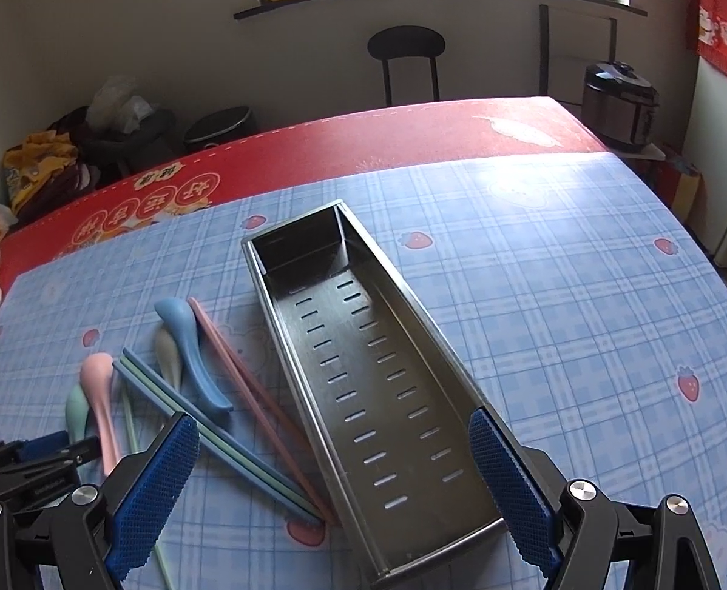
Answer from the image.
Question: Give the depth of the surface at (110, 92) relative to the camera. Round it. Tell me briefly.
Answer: Roughly 33 in from the viewpoint.

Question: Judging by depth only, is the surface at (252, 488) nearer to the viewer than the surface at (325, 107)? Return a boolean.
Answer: True

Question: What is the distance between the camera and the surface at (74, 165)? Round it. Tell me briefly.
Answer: Close to 31 in.

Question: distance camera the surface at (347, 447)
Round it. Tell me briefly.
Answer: Estimated at 9 in.

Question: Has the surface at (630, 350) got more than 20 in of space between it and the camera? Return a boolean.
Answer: False

